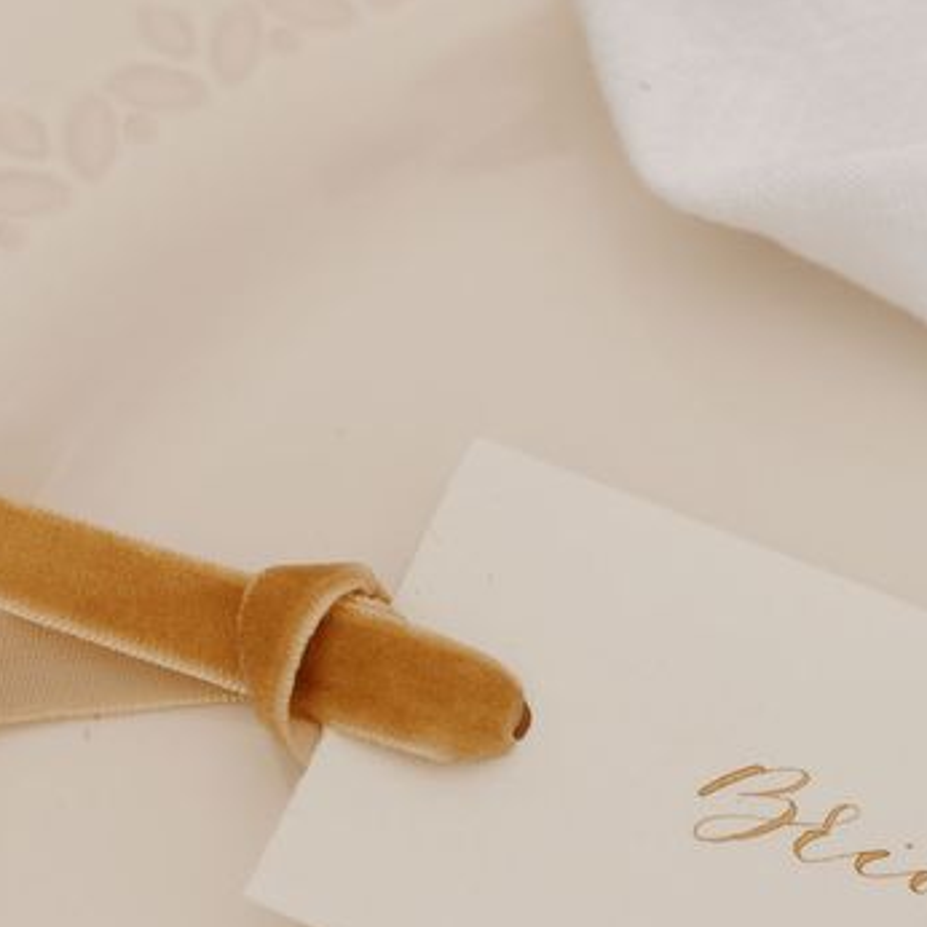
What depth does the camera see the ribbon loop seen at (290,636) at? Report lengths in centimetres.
Its depth is about 30.7 centimetres.
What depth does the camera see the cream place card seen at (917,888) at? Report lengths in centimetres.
Its depth is about 30.4 centimetres.
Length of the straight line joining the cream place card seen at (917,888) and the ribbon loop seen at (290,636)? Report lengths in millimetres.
Best guess: 52 millimetres.
